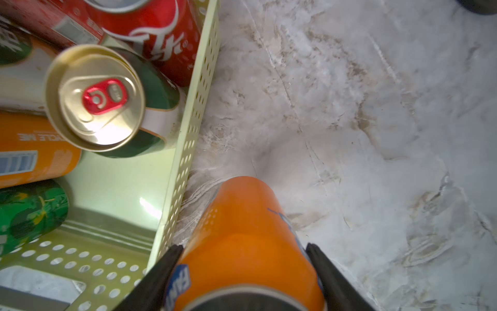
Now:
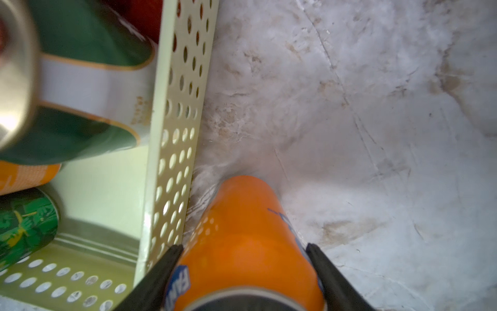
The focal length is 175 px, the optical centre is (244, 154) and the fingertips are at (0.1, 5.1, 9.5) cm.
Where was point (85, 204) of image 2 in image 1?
[93, 195]
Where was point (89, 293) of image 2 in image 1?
[96, 267]
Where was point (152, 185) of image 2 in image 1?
[173, 183]
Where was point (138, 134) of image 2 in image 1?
[167, 144]
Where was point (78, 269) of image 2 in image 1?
[83, 249]
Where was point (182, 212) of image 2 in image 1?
[179, 204]
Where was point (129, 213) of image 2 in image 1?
[133, 204]
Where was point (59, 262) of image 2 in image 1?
[66, 244]
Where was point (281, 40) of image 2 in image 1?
[259, 85]
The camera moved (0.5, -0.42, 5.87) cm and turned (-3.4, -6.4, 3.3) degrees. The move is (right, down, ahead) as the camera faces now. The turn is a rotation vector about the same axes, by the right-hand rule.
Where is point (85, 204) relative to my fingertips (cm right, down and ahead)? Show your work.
Same point in image 1: (93, 195)
Lens distortion: small
With the camera's turn undone = (93, 195) rotated by (3.4, 6.4, -3.3) degrees = (128, 189)
Shift in x = 128 - 85 = 43 px
Pixels from centre = 128 - 244 = -116 px
Depth = (focal length · move right - pixels from centre · move ahead) / shift = (175 · 0.5 - (-116) · 5.87) / 43 = (87.5 - (-680.92)) / 43 = 768.42 / 43 = 17.9 cm
Right of the camera ≈ -16.4 cm
Down from the camera ≈ 4.7 cm
Offset = (right, down, depth) - fingertips = (-16.4, 4.7, 17.9) - (0.1, 5.1, 9.5) = (-16.5, -0.4, 8.4) cm
Between the fingers? no
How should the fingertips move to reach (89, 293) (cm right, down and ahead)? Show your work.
Same point in image 1: (96, 267)
Lens distortion: small
With the camera's turn undone = (96, 267) rotated by (3.4, 6.4, -3.3) degrees = (137, 252)
Shift in x = 137 - 89 = 48 px
Pixels from centre = 137 - 244 = -107 px
Depth = (focal length · move right - pixels from centre · move ahead) / shift = (175 · 0.5 - (-107) · 5.87) / 48 = (87.5 - (-628.09)) / 48 = 715.59 / 48 = 14.9 cm
Right of the camera ≈ -13.3 cm
Down from the camera ≈ 11.0 cm
Offset = (right, down, depth) - fingertips = (-13.3, 11.0, 14.9) - (0.1, 5.1, 9.5) = (-13.4, 5.9, 5.4) cm
Between the fingers? no
